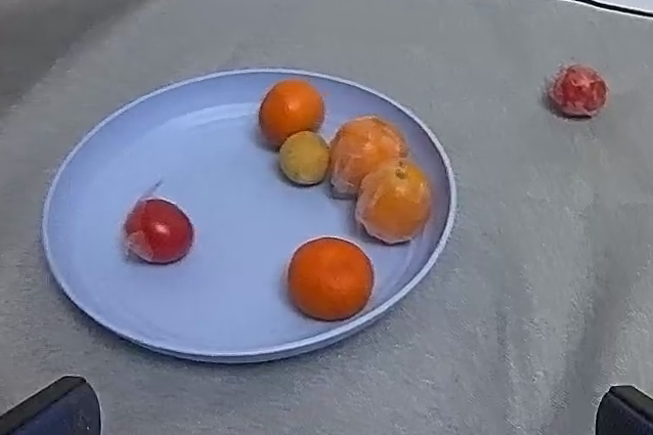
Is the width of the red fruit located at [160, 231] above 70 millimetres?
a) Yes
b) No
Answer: b)
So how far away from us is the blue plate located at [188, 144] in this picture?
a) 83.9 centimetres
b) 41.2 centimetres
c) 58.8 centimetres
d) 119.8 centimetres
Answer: b)
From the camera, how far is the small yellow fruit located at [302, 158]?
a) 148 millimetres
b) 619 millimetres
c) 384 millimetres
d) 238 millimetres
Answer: c)
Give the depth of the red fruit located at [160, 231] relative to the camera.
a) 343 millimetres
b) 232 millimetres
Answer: a)
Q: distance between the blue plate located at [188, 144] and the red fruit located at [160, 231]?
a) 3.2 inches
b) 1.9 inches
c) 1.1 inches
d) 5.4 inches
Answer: a)
